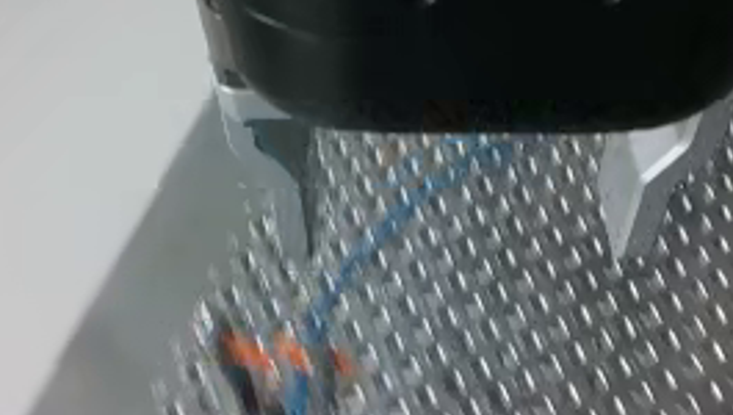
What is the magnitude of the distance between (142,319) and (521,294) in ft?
0.581

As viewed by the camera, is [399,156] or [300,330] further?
[399,156]

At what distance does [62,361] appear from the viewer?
1.251 feet

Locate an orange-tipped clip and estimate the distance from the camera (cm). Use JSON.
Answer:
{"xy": [280, 361], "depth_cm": 38.0}

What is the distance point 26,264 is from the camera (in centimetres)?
41.7

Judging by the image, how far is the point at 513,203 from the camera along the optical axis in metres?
0.431

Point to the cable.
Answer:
(399,208)

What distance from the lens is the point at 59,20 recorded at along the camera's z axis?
1.726 feet

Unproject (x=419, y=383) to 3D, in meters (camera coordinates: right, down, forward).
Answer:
(0.023, 0.078, 0.373)

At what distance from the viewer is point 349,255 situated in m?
0.413

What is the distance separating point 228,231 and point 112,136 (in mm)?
99

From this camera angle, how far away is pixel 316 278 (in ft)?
1.329

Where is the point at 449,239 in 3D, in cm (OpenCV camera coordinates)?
(4.1, 1.6, 41.8)

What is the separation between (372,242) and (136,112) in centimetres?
16.3

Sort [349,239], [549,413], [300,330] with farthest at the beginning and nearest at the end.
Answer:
1. [349,239]
2. [300,330]
3. [549,413]

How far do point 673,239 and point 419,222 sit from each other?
0.128m

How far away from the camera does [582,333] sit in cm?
38.7

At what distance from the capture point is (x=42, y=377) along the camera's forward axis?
1.241 ft

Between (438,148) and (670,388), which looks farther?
(438,148)
